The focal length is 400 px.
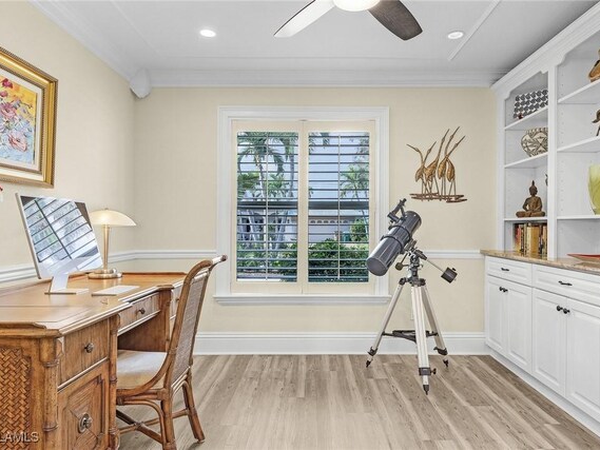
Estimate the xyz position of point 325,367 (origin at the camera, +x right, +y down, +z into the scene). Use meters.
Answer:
(0.22, 1.23, 3.47)

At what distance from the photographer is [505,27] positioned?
9.73ft

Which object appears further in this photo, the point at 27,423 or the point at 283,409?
the point at 283,409

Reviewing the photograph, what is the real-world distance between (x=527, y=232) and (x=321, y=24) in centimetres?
236

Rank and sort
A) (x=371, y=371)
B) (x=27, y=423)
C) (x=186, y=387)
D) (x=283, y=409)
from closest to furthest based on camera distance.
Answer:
(x=27, y=423)
(x=186, y=387)
(x=283, y=409)
(x=371, y=371)

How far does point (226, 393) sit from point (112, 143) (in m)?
2.27

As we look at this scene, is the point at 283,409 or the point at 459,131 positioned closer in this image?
the point at 283,409

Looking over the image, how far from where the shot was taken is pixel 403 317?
3.86m

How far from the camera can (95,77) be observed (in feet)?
10.5

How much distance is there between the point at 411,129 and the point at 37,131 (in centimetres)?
304

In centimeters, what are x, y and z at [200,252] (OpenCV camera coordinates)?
(-96, 26, 390)

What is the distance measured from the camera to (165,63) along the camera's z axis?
12.0 ft

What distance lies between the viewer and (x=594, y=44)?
2745mm

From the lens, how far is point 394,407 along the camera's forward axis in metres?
2.70

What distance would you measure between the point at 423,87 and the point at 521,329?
2.32 meters

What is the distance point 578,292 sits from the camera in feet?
7.94

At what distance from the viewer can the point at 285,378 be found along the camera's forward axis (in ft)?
10.5

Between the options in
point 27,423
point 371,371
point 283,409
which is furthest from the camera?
point 371,371

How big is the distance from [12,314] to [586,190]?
3573 millimetres

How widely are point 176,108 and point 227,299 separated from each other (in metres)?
1.91

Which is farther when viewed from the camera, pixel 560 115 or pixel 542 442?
pixel 560 115

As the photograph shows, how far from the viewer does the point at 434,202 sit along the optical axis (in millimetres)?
3865

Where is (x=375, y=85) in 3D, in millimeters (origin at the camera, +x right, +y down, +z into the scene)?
(728, -1333, 3855)
